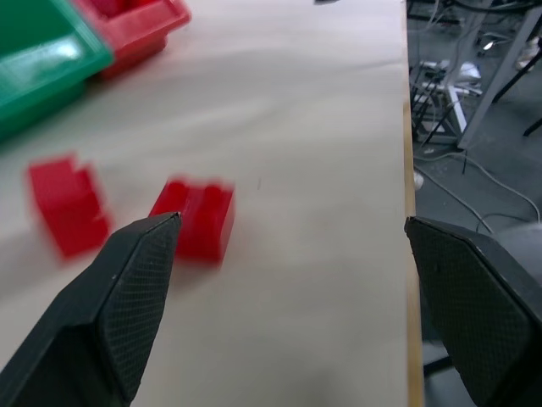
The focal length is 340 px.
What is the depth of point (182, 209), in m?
0.140
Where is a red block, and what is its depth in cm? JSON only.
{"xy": [63, 188], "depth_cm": 13.1}
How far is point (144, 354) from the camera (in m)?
0.073
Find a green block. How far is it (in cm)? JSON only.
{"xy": [52, 50], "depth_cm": 21.3}
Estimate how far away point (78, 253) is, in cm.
14.2
